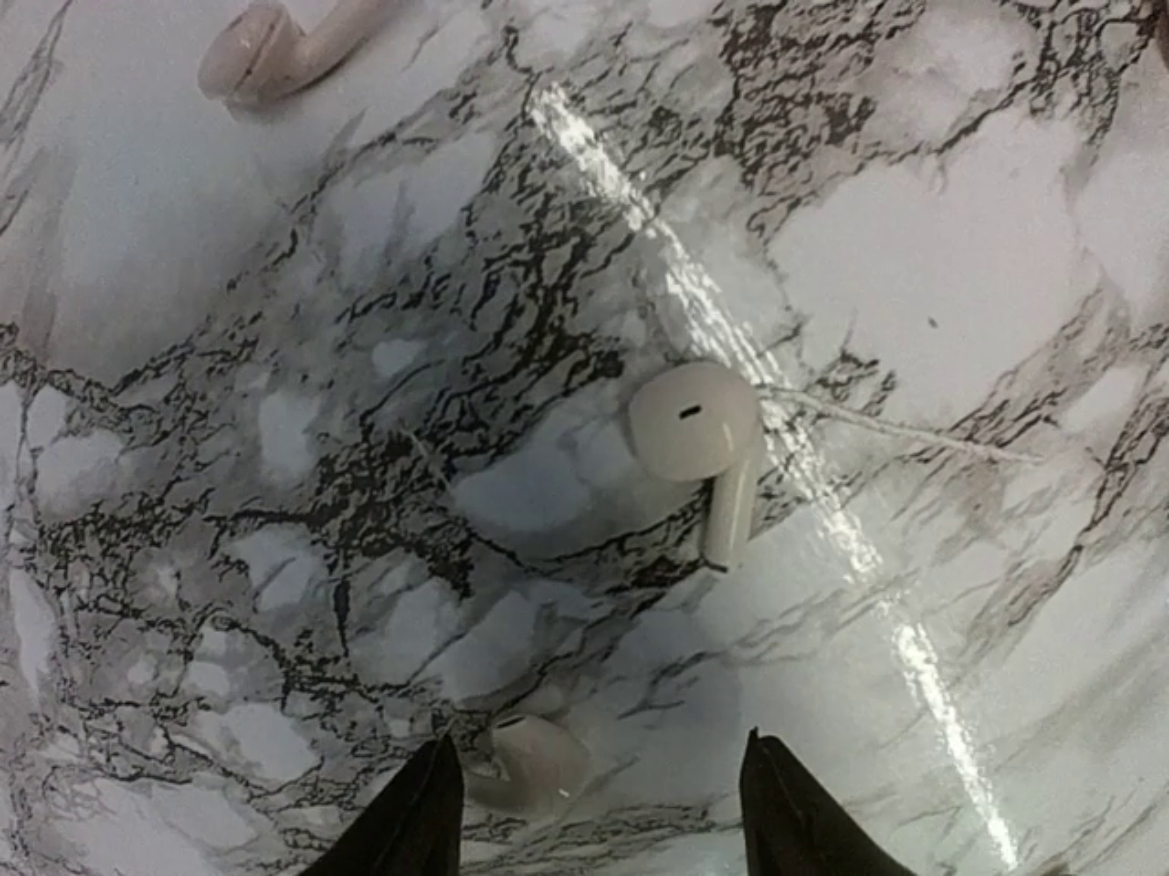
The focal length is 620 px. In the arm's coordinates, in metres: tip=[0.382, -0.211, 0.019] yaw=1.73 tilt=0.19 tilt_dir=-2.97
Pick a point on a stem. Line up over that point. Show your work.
Stem: at (727, 519)
Where the gripper would land: (601, 734)
Error right in the image ≈ 0.018 m
Error up in the image ≈ 0.043 m
Image right, in the arm's axes = (cos(yaw), sin(yaw)) = (cos(1.73), sin(1.73)) = (-0.159, 0.987)
Image up, in the arm's axes = (-sin(yaw), cos(yaw)) = (-0.987, -0.159)
Move = error right * image right + error up * image up = 0.018 * (-0.159, 0.987) + 0.043 * (-0.987, -0.159) = (-0.045, 0.011) m
New position = tip + move = (0.382, -0.211) + (-0.045, 0.011) = (0.337, -0.200) m
Distance to move = sqrt((-0.045)^2 + 0.011^2) = 0.046 m
Lined up before the move (within 0.02 m)? 0.046 >= 0.02, so no
